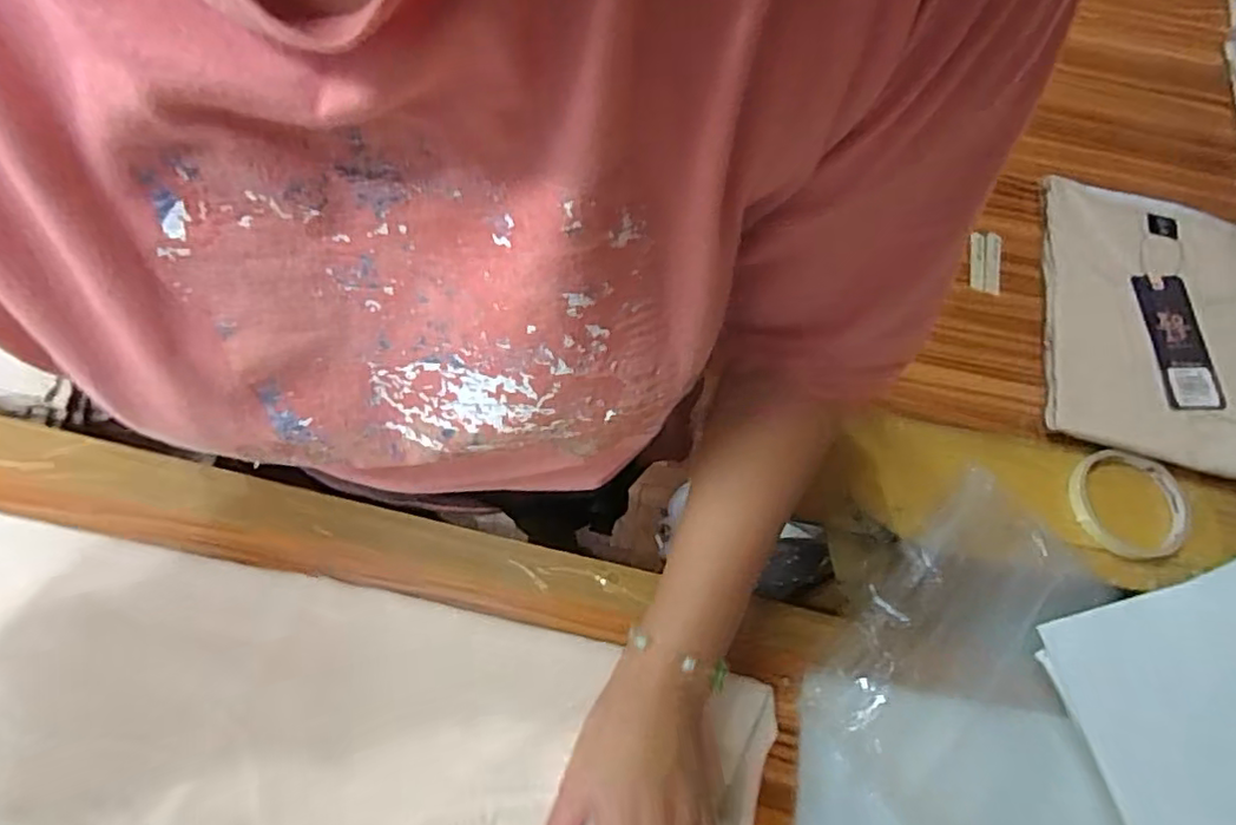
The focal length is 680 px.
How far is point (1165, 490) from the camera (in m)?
0.514
